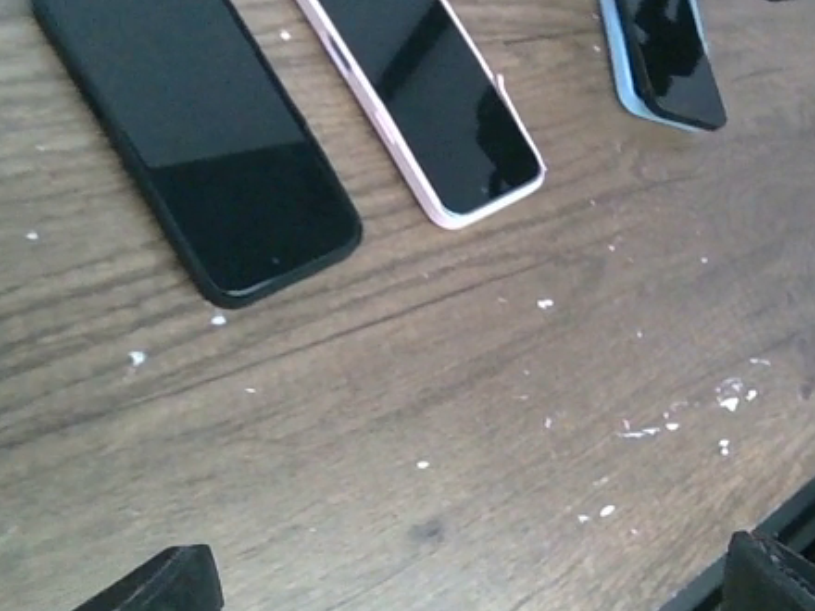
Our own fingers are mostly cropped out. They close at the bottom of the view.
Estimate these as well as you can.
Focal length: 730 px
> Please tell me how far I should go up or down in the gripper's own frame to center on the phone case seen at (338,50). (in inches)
The up/down move of the end effector in its own frame that lines it up with the phone case seen at (338,50) is 1.7 inches up.
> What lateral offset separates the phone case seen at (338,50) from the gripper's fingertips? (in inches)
2.4 inches to the left.
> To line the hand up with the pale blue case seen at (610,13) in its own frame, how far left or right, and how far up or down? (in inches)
Move the gripper 3.5 inches to the right and 2.2 inches up.
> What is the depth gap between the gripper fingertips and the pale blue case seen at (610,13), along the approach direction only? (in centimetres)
That'd be 41.7 centimetres.
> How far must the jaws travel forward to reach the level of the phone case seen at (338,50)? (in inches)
Roughly 11.3 inches.
